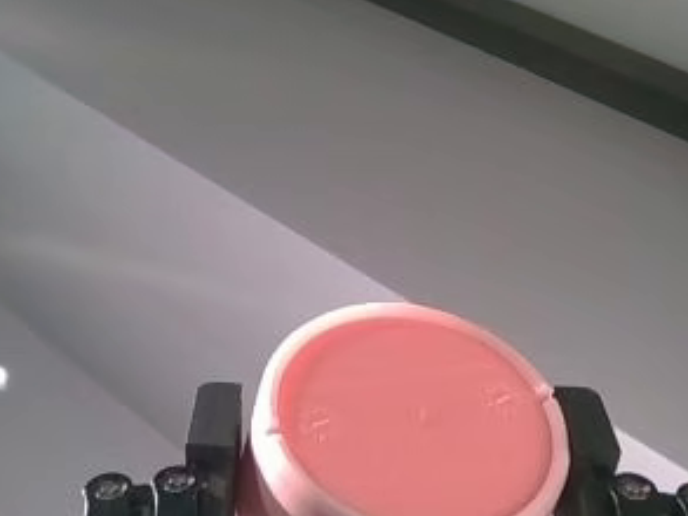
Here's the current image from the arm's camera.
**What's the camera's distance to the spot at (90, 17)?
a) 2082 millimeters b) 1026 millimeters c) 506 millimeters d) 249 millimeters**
b) 1026 millimeters

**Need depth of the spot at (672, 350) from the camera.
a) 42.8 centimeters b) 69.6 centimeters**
b) 69.6 centimeters

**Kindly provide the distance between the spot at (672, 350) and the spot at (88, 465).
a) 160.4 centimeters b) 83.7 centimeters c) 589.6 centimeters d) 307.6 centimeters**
b) 83.7 centimeters

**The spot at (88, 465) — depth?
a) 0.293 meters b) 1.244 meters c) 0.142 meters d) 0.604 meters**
b) 1.244 meters

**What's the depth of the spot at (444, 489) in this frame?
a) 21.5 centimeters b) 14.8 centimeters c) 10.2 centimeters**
b) 14.8 centimeters

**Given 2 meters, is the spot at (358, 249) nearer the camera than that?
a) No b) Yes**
b) Yes

